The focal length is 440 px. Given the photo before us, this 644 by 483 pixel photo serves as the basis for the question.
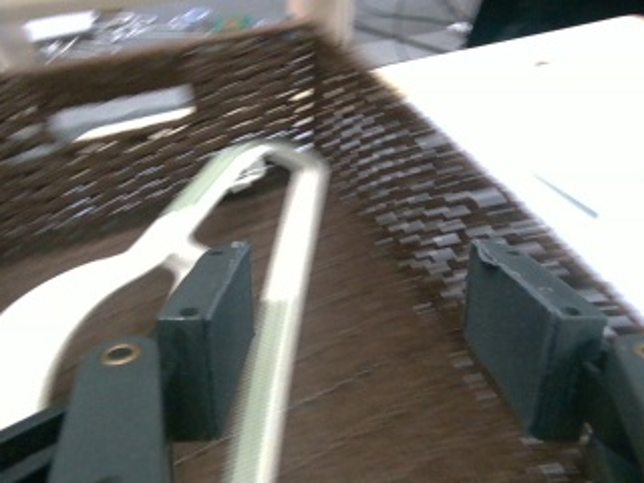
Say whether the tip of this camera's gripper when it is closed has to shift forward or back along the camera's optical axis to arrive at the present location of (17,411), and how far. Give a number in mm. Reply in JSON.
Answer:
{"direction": "forward", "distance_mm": 49}

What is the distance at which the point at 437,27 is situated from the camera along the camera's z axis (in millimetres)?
1994

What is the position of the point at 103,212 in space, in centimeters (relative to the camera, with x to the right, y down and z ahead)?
(-15.5, -2.1, 30.8)

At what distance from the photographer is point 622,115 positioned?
0.43 metres

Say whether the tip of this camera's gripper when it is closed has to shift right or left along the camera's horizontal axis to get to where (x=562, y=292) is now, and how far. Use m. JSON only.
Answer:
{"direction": "right", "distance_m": 0.032}

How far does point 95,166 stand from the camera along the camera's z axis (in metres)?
0.28

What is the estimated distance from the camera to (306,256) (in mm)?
295

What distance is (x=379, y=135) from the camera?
25.2 cm

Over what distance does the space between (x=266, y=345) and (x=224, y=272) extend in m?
0.17

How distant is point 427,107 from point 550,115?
12.1 cm

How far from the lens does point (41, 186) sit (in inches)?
10.92

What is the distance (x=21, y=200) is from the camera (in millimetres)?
277

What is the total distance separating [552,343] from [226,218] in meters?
0.27

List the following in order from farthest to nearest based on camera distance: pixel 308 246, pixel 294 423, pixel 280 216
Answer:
pixel 280 216 → pixel 308 246 → pixel 294 423

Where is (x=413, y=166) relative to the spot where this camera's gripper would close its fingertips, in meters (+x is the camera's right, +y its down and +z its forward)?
(0.037, -0.046, 0.116)

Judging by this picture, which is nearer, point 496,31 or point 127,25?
point 496,31

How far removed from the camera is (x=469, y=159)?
18.7 cm

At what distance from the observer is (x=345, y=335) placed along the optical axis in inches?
10.17

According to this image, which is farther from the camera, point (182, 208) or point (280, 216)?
point (280, 216)

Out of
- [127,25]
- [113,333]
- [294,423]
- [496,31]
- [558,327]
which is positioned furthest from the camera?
[127,25]

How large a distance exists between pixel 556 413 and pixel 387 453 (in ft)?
0.53

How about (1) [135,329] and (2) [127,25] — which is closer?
(1) [135,329]

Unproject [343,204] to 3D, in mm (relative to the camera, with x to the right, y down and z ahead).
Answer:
(16, -28, 326)

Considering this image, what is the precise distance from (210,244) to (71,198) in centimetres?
9.7

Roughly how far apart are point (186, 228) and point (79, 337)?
0.294ft

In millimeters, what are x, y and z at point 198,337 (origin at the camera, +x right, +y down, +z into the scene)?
(-20, 16, 72)

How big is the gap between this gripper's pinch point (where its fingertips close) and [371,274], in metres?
0.18
